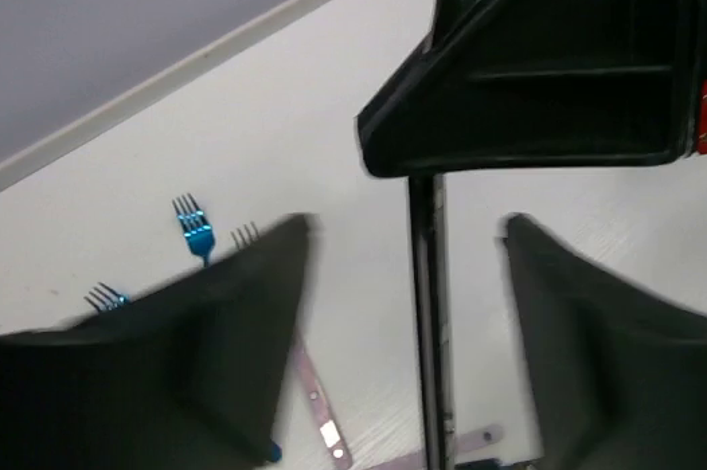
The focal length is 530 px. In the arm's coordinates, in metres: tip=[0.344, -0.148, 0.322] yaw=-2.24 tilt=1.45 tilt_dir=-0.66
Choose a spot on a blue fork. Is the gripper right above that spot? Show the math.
Blue fork: pixel (196, 227)
Going straight down, the gripper lands at: (405, 219)
Gap right in the picture: about -0.224 m
Gap up in the picture: about 0.140 m
Picture right, in the arm's axes = (cos(yaw), sin(yaw)) = (cos(-2.24), sin(-2.24)) = (-0.620, -0.784)
Picture up, in the arm's axes = (-sin(yaw), cos(yaw)) = (0.784, -0.620)
Move = gap right * picture right + gap up * picture up = -0.224 * (-0.620, -0.784) + 0.140 * (0.784, -0.620) = (0.249, 0.089) m
Target = tip + move = (0.344, -0.148) + (0.249, 0.089) = (0.593, -0.059) m
Distance to move = sqrt(0.249^2 + 0.089^2) = 0.264 m
Lined up (within 0.02 m)? 0.264 >= 0.02, so no
